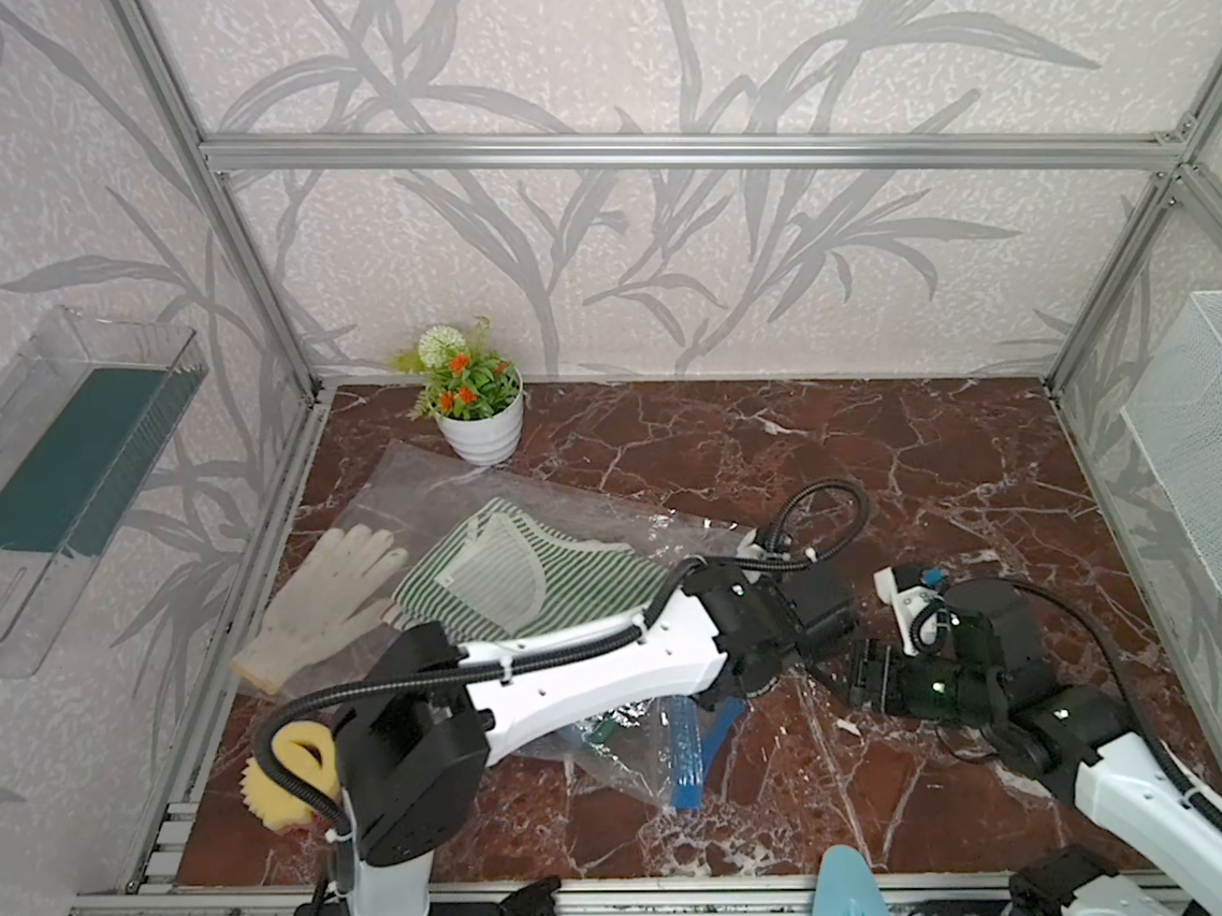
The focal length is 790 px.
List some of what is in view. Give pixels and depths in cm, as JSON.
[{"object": "white work glove", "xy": [346, 566], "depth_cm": 101.6}]
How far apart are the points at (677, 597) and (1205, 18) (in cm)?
87.6
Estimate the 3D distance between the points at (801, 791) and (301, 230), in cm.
94.2
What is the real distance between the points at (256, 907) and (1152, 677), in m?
1.012
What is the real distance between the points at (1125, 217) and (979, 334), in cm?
24.6
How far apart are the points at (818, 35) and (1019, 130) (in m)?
0.287
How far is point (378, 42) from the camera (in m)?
0.878
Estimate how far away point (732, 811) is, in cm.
83.4
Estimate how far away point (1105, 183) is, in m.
1.023
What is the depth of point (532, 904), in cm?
75.7
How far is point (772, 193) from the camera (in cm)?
103.2
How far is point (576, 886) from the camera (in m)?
0.806
